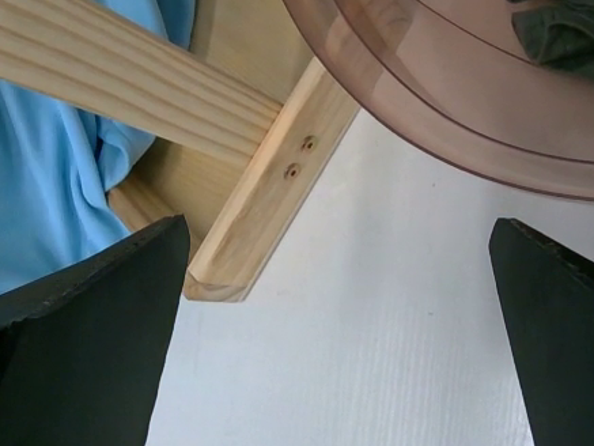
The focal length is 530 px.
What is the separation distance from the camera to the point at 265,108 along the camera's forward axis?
1.101ft

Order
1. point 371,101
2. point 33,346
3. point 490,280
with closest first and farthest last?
point 33,346 → point 371,101 → point 490,280

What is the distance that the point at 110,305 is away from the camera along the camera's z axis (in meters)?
0.11

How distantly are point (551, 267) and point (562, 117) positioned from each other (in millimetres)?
198

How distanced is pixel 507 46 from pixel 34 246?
35.9cm

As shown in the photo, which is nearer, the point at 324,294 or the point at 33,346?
the point at 33,346

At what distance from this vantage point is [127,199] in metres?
0.43

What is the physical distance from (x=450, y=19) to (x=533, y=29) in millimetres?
61

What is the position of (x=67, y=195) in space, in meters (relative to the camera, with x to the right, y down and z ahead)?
(-0.174, -0.021, 0.416)

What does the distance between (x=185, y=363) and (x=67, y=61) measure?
25.6 cm

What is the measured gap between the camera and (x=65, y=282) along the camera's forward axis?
100mm

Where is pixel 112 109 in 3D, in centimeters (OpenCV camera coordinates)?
(-9.2, -5.7, 27.1)

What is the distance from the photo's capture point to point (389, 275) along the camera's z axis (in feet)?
1.08

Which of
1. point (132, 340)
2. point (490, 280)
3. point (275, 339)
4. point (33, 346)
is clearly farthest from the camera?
point (275, 339)

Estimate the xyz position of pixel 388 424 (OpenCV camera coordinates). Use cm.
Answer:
(5.4, 12.0, 31.4)

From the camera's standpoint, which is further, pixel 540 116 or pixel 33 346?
pixel 540 116

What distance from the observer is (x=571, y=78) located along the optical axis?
0.892ft

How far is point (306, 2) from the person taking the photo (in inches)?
11.10

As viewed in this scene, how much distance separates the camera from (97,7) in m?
0.25

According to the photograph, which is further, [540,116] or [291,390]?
[291,390]

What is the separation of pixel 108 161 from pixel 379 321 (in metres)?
0.24

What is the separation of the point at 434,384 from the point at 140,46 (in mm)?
240

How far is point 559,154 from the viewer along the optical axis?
0.897 ft
